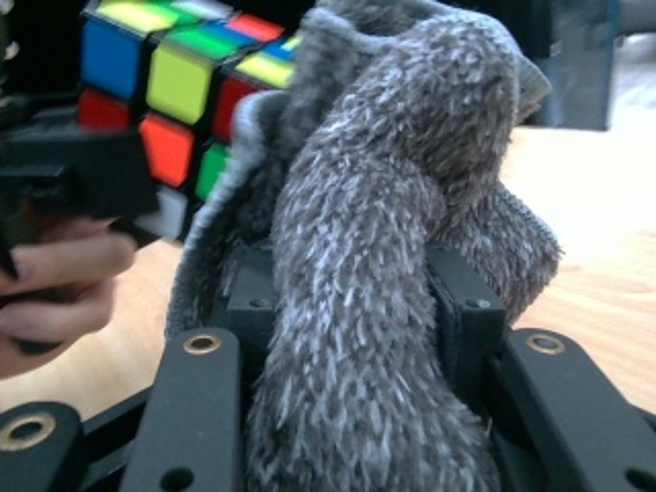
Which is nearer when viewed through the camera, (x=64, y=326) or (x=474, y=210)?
(x=474, y=210)

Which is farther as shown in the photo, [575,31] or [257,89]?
[575,31]

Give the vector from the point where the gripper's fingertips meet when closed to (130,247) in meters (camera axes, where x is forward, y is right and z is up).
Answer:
(0.094, -0.098, 0.006)

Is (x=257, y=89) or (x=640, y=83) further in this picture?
(x=640, y=83)

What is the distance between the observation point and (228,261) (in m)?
0.097

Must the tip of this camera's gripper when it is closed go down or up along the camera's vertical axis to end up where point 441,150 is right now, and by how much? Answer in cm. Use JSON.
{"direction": "up", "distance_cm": 2.5}

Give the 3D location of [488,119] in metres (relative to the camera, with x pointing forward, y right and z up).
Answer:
(0.085, 0.030, 0.024)

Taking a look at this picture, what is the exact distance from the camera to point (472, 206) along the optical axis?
0.100 m

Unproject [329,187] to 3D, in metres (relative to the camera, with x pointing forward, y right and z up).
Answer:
(0.080, 0.000, 0.010)

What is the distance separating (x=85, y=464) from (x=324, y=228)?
0.162ft

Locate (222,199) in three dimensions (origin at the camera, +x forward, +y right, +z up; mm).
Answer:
(99, -24, 10)

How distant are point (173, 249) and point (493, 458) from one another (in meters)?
0.452

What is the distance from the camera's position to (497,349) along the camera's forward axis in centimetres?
7.4

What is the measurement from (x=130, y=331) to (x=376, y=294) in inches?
13.47

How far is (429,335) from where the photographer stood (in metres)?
0.073

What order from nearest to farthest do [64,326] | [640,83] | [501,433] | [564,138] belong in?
1. [501,433]
2. [64,326]
3. [564,138]
4. [640,83]

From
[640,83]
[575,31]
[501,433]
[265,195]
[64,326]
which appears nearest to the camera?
[501,433]

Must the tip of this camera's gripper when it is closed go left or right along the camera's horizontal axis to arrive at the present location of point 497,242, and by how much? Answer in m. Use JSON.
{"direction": "right", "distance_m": 0.035}

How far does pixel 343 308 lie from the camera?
6.9 cm

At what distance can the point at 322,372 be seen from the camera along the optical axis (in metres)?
0.064

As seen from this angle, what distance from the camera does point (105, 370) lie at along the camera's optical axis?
0.322 meters

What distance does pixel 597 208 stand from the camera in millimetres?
369

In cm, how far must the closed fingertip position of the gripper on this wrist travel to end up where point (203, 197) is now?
4.1

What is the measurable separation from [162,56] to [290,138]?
3.5cm

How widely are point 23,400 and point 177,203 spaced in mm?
290

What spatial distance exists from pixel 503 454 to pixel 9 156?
5.26 inches

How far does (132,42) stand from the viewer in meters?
0.099
